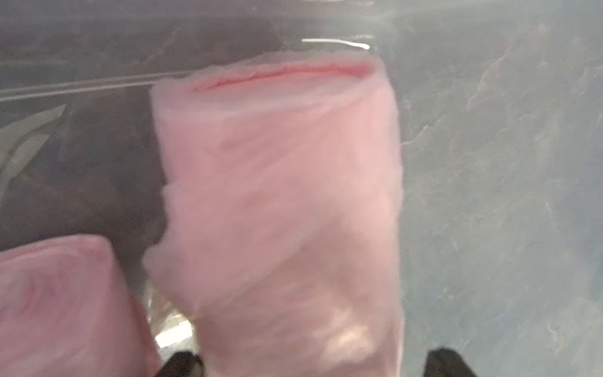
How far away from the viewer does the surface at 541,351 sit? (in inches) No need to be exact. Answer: It's 8 inches away.
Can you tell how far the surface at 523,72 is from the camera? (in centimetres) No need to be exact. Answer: I'd say 15 centimetres.
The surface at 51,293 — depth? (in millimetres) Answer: 85 millimetres from the camera.
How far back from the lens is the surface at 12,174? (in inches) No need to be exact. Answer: 4 inches or so.
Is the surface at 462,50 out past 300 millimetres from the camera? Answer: no
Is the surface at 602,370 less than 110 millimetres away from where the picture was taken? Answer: no
